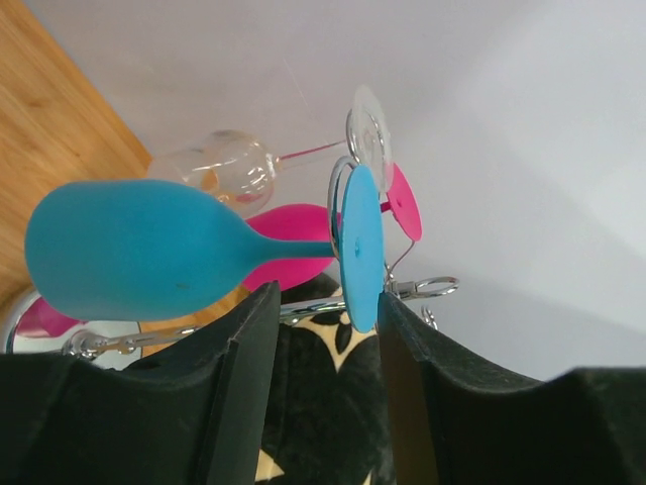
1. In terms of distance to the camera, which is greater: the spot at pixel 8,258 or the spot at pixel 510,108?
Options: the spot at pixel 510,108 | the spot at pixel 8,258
the spot at pixel 510,108
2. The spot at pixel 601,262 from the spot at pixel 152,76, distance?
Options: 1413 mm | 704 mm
704 mm
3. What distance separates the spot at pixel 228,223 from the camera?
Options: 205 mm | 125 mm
205 mm
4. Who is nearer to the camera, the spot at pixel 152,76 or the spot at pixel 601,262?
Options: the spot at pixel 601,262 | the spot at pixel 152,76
the spot at pixel 152,76
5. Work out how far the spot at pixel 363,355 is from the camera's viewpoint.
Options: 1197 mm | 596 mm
596 mm
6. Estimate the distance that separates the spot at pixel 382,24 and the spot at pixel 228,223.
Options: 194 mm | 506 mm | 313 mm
313 mm
